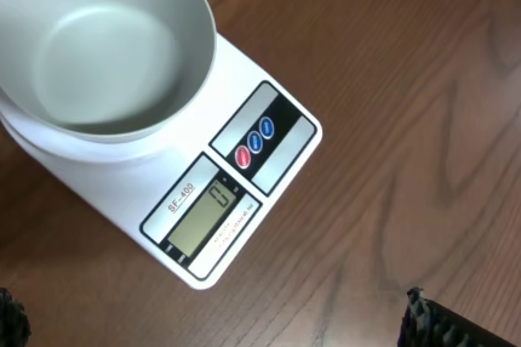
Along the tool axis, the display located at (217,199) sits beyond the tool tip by 161 mm.
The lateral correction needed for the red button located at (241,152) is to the right.
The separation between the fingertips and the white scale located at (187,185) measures 169 mm.
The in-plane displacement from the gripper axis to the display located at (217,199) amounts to 1 mm right and 55 mm down.
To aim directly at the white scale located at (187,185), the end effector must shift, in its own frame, down.
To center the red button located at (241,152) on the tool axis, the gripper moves 18 mm right and 30 mm down.
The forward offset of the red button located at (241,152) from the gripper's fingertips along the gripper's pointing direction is 185 mm.
